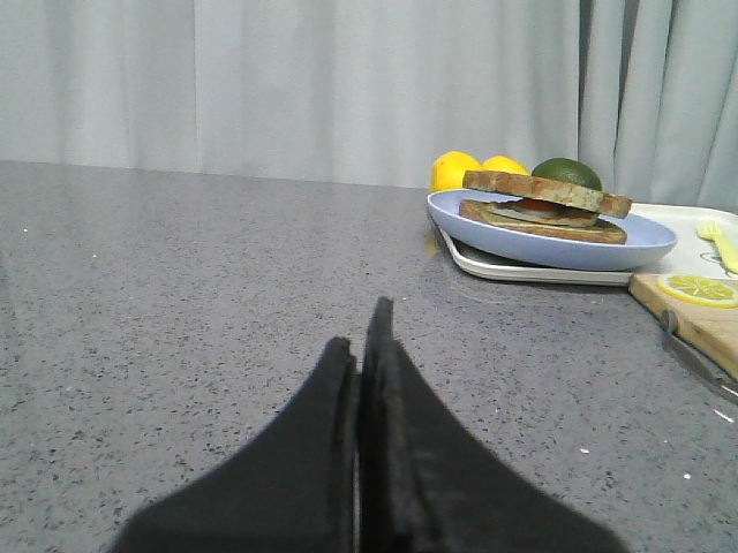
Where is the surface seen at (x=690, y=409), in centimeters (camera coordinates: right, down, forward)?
(17.3, 8.6, 30.8)

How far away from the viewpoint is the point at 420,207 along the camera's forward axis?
69.2 cm

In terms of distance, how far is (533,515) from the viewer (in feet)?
0.203

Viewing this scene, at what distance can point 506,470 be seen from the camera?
7.2cm

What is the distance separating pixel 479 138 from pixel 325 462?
0.749m

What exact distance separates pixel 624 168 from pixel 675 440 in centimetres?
59.6

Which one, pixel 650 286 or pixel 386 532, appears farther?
pixel 650 286

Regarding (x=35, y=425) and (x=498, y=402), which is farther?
(x=498, y=402)

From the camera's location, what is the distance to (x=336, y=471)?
0.072 meters

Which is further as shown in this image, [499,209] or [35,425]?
[499,209]

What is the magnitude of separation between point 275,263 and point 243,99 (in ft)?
1.147

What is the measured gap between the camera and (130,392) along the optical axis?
288 mm

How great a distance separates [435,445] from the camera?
3.07 inches

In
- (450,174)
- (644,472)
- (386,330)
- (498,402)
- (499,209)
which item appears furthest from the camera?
(450,174)

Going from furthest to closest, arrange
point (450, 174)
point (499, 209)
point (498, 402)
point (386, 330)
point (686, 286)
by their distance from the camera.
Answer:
point (450, 174) → point (499, 209) → point (686, 286) → point (498, 402) → point (386, 330)

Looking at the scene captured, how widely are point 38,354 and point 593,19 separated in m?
0.717

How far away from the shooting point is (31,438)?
0.821ft

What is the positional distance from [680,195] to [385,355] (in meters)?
0.838

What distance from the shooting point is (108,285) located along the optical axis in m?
0.412

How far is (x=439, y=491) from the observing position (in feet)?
0.217

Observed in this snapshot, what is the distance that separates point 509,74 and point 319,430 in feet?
2.436

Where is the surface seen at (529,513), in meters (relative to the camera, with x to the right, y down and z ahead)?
(0.017, 0.029, 0.062)

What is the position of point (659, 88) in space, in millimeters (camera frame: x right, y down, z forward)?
(390, -220, 770)
